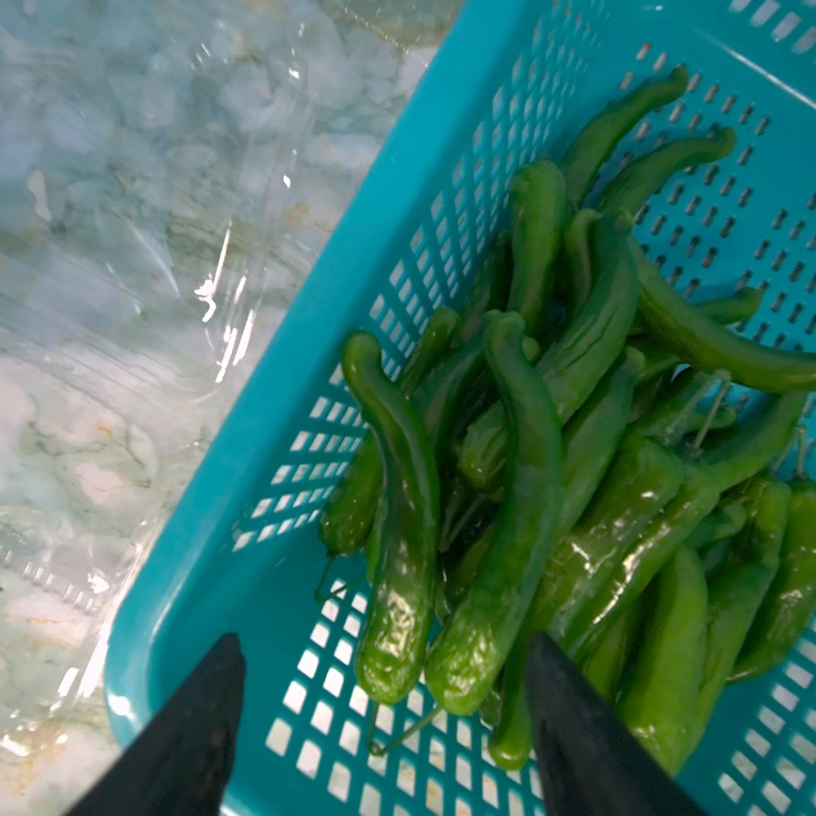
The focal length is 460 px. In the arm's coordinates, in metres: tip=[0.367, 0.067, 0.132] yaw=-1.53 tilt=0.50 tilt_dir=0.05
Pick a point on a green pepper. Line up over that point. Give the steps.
Green pepper: at (348, 514)
Spot straight below the gripper: (369, 595)
Offset right in the image ~ -0.008 m
Offset up in the image ~ 0.013 m
Image right, in the arm's axes = (cos(yaw), sin(yaw)) = (cos(-1.53), sin(-1.53)) = (0.041, -0.999)
Image up, in the arm's axes = (-sin(yaw), cos(yaw)) = (0.999, 0.041)
Move = offset right * image right + offset up * image up = -0.008 * (0.041, -0.999) + 0.013 * (0.999, 0.041) = (0.013, 0.009) m
Goal = tip + move = (0.367, 0.067) + (0.013, 0.009) = (0.380, 0.076) m
Distance to move = sqrt(0.013**2 + 0.009**2) = 0.016 m
Lined up before moving (within 0.02 m)? 0.016 < 0.02, so yes
